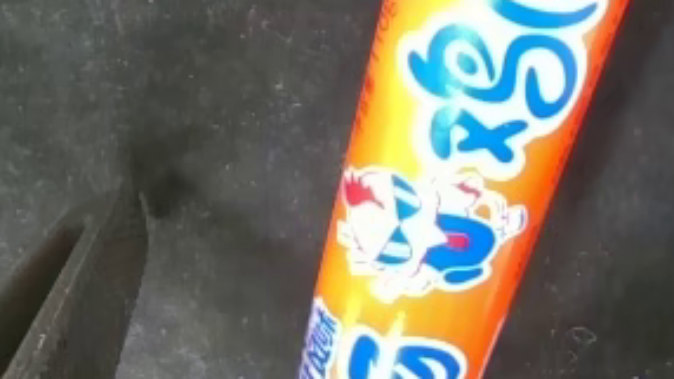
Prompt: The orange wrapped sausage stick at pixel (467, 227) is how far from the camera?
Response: 95 mm

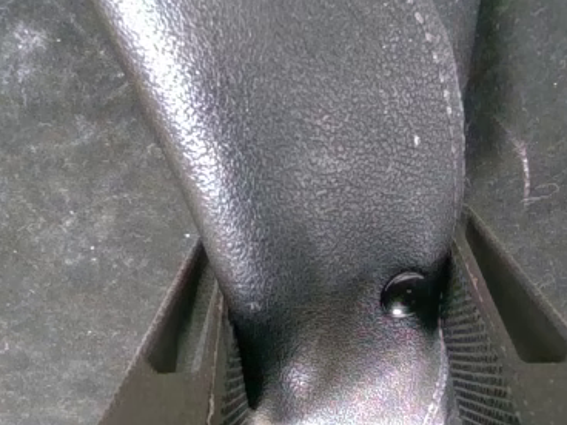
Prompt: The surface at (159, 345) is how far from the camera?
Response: 84 mm

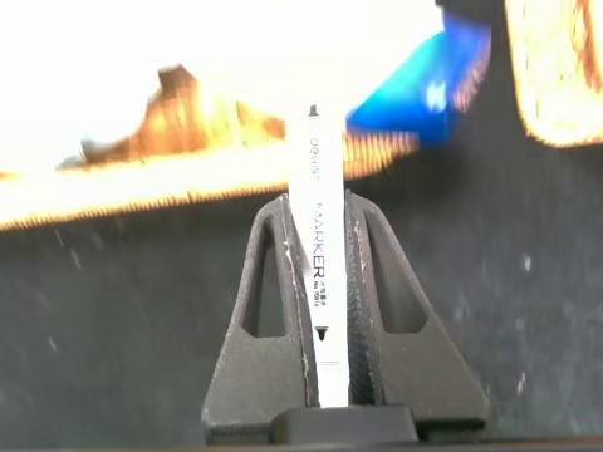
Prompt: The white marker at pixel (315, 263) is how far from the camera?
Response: 114 mm

